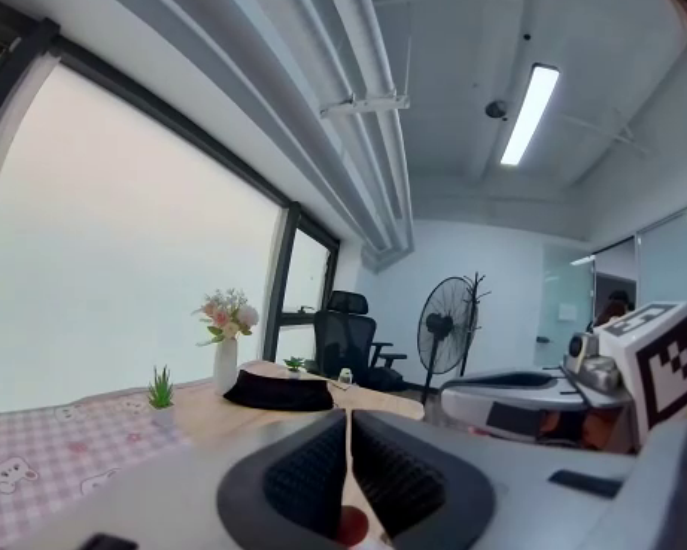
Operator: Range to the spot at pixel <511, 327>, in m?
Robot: 2.53
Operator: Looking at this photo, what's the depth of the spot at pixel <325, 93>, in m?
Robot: 0.90
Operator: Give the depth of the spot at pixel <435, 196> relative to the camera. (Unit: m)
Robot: 3.25
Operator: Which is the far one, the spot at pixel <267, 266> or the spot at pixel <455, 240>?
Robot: spot at pixel <455, 240>
